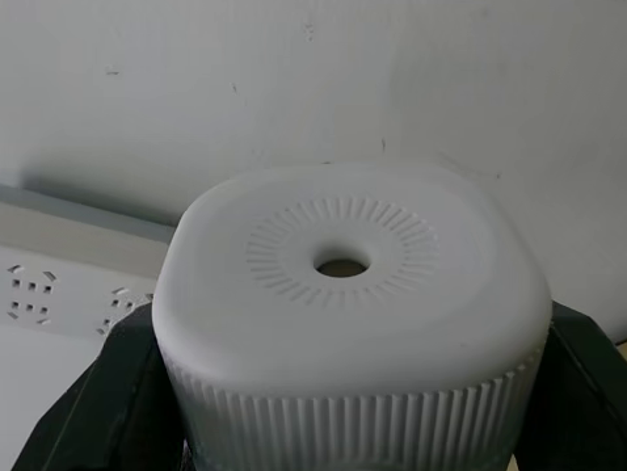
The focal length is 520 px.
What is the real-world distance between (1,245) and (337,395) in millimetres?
186

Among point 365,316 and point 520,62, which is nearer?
point 365,316

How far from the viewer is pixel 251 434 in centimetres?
6.5

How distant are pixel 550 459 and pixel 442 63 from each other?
0.459ft

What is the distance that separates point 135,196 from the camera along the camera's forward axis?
220 millimetres

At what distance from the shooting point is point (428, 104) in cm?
19.1

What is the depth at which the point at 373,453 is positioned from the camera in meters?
0.066

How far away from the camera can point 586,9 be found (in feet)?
0.556

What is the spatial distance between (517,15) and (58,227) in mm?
187

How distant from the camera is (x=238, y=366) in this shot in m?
0.061

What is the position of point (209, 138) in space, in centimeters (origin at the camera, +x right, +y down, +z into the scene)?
(-4.1, -3.7, 19.8)

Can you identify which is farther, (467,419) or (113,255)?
(113,255)

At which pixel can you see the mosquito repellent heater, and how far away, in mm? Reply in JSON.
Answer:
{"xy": [353, 332], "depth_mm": 64}

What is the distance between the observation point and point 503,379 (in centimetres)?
6.4

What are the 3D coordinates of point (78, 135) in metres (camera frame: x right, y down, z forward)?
(-0.091, -0.038, 0.194)

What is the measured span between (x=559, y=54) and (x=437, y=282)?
0.479 feet

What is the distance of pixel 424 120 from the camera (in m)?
0.196

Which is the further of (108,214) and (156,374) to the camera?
(108,214)
